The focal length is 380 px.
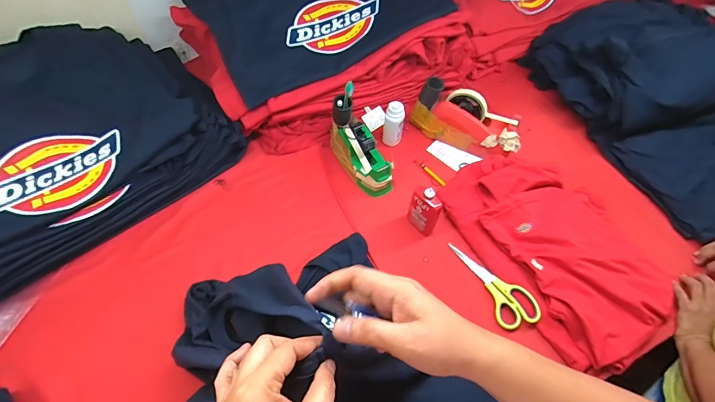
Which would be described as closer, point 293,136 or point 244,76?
point 244,76

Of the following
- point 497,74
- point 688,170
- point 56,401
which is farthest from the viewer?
point 497,74

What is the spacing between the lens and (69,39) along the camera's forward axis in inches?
28.94

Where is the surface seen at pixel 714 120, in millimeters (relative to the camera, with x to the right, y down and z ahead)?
(816, -184, 858)

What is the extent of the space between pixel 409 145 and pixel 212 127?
413mm

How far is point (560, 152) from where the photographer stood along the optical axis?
0.80 metres

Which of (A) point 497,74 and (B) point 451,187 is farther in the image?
(A) point 497,74

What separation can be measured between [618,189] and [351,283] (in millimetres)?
708

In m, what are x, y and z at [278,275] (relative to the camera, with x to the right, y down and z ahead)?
(-0.111, 0.104, 0.526)

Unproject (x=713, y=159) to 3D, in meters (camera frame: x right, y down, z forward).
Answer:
(0.736, -0.085, 0.776)

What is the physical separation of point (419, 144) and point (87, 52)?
696 mm

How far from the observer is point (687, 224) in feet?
2.44

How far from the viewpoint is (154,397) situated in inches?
22.03

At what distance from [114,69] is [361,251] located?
23.65 inches

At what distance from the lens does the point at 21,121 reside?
64.9 centimetres

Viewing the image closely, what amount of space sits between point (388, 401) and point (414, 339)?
301 millimetres

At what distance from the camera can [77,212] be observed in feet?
2.13

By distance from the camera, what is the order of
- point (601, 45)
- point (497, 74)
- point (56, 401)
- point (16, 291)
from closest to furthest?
point (56, 401), point (16, 291), point (601, 45), point (497, 74)

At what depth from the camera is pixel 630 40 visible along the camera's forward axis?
2.803ft

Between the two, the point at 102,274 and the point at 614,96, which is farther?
the point at 614,96

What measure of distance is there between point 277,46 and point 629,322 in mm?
811

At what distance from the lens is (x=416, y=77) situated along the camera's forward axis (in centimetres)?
86.8

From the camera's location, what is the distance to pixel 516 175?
73.1 cm
